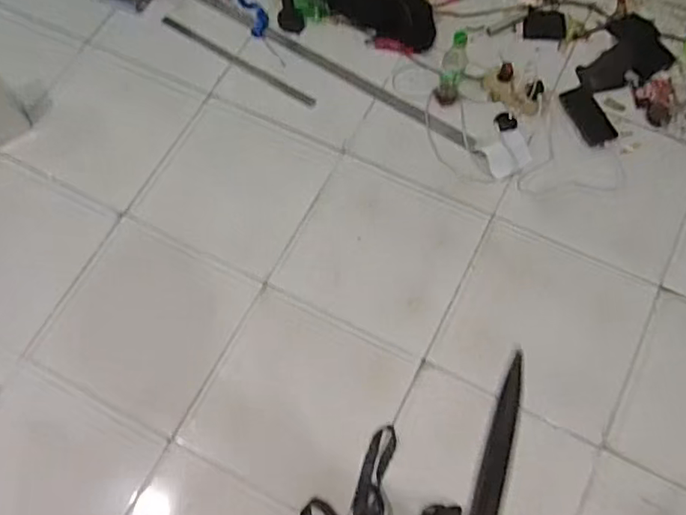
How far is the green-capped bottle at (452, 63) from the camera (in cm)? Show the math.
Opposite edges: (463, 30), (443, 106)
Real size ≈ 18.8 cm
Apparent size = √((463 − 443)² + (106 − 30)²) = 79 px
Focal length ≈ 570 px
Distance = focal length × real size ÷ apparent size = 570 × 18.8 ÷ 79 = 135.6 cm
